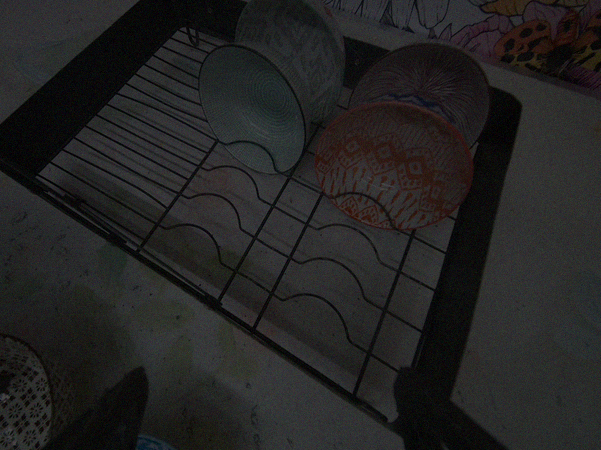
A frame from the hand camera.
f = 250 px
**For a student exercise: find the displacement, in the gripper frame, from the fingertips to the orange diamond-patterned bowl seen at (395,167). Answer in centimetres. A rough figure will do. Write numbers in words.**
Right twelve centimetres, then up four centimetres, then forward eighteen centimetres.

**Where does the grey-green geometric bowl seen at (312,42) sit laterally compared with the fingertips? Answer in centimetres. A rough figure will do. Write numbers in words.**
Right five centimetres.

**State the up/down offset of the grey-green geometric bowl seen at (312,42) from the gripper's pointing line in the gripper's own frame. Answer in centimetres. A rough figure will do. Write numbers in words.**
Up fourteen centimetres.

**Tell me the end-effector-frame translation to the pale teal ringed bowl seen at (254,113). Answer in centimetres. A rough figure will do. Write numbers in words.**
Left two centimetres, then up eight centimetres, then forward twenty-three centimetres.

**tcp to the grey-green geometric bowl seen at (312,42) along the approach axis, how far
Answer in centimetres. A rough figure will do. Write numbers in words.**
Twenty-six centimetres.

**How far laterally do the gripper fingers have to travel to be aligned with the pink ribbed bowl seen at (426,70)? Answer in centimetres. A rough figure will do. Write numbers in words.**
Right fourteen centimetres.

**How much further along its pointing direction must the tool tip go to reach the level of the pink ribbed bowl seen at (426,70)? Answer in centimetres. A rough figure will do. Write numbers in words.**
Twenty-one centimetres.

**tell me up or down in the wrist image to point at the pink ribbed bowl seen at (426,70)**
Up.

